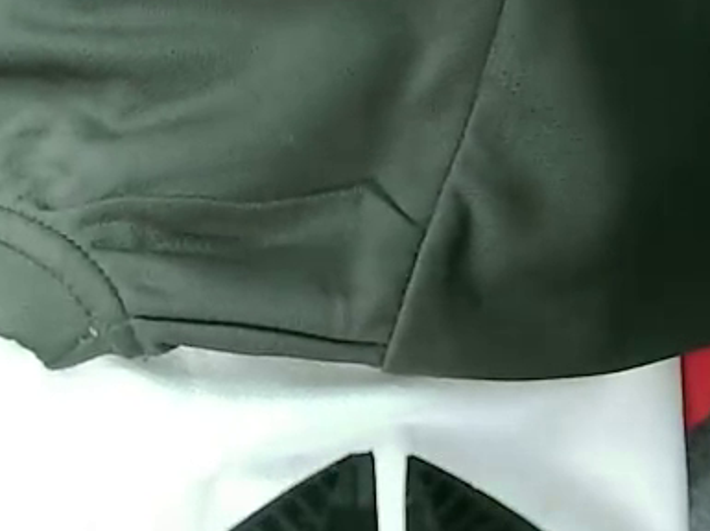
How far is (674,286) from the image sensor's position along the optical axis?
0.170m

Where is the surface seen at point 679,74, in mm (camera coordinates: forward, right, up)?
(166, 65, 38)

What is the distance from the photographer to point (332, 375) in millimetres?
165

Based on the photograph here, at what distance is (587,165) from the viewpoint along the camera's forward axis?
0.528ft

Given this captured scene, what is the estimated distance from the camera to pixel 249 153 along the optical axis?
0.563 feet

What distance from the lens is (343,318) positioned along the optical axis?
0.515 feet

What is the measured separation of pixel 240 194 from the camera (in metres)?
0.171

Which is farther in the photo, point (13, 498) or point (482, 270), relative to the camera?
point (13, 498)

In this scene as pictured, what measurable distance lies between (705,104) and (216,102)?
0.100 meters

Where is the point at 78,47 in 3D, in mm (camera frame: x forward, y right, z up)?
(184, -57, 45)

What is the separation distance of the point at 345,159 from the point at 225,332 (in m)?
0.043

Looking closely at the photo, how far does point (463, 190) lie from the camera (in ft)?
0.542

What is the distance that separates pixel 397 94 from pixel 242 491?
0.277ft

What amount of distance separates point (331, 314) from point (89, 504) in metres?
0.065

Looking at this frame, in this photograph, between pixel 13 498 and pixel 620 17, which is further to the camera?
pixel 13 498

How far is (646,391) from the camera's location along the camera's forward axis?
18.0 centimetres

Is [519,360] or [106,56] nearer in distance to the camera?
[519,360]

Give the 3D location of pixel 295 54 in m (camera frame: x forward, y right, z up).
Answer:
(0.172, -0.011, 0.042)

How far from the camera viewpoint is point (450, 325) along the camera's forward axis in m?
0.159

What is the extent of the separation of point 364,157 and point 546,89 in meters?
0.039

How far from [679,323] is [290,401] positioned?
83mm
